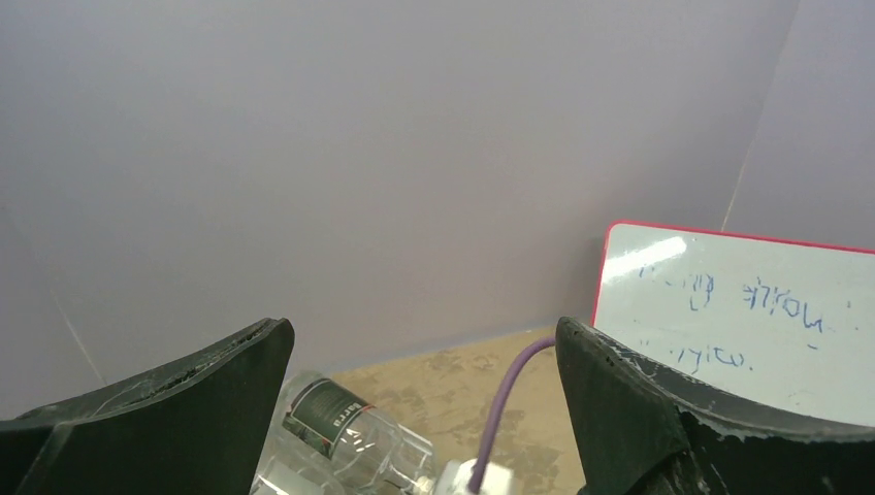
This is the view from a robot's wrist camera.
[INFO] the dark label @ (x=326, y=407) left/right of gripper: left
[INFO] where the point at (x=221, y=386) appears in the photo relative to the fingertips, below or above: below
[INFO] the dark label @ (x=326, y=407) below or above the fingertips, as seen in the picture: below
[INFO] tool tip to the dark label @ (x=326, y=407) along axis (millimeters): 131
